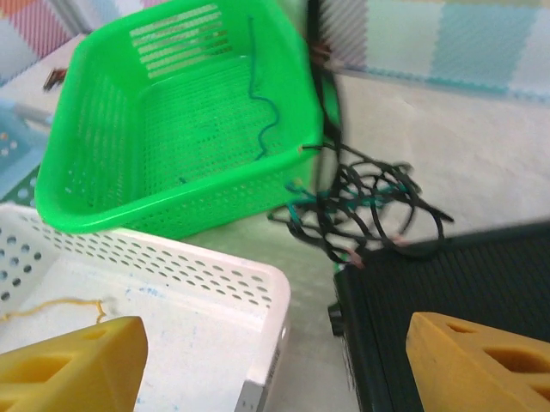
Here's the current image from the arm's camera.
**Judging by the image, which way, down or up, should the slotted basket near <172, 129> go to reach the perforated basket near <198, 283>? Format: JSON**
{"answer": "down"}

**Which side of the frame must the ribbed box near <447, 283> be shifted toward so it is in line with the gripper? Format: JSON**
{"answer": "left"}

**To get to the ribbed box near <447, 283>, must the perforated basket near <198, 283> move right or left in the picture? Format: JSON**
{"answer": "right"}

